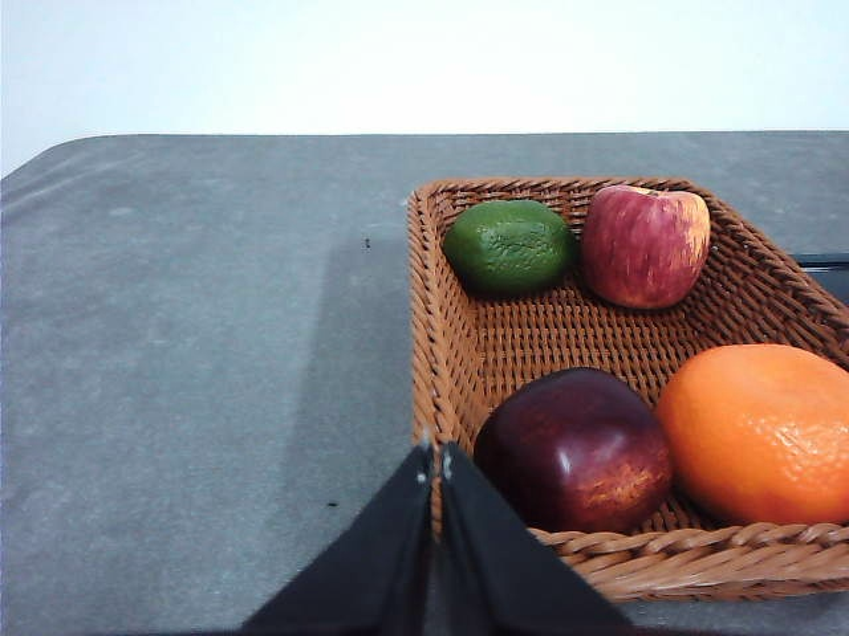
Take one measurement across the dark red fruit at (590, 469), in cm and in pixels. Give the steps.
Physical size: about 5.9 cm
Endpoints: (522, 389), (638, 525)
Apparent size = sqrt((638 - 522)^2 + (525 - 389)^2) = 179 px
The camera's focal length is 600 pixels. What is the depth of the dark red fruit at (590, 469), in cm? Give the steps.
Depth = focal length * physical size / apparent size = 600 * 5.9 / 179 = 19.8 cm
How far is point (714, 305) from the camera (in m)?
0.348
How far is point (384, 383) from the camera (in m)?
0.328
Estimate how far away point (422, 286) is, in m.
0.289
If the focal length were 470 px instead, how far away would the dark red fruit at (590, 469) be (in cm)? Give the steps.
Depth = focal length * physical size / apparent size = 470 * 5.9 / 179 = 15.5 cm
